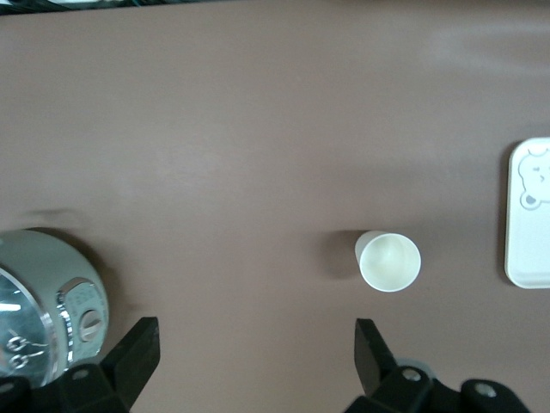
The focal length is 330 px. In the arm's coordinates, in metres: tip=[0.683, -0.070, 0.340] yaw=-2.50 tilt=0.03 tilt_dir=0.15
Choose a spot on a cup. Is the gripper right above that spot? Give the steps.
Cup: at (388, 257)
Where the gripper would land: (277, 234)
Offset right in the picture ≈ 0.166 m
Offset up in the picture ≈ -0.037 m
Picture right, in the arm's axes = (cos(yaw), sin(yaw)) = (cos(-2.50), sin(-2.50)) = (-0.801, -0.598)
Picture up, in the arm's axes = (-sin(yaw), cos(yaw)) = (0.598, -0.801)
Move = offset right · picture right + offset up · picture up = 0.166 · (-0.801, -0.598) + (-0.037) · (0.598, -0.801) = (-0.155, -0.070) m
New position = tip + move = (0.683, -0.070) + (-0.155, -0.070) = (0.528, -0.140) m
Length of the move = √((-0.155)² + (-0.070)²) = 0.170 m
Lined up (within 0.02 m)? 0.170 ≥ 0.02, so no
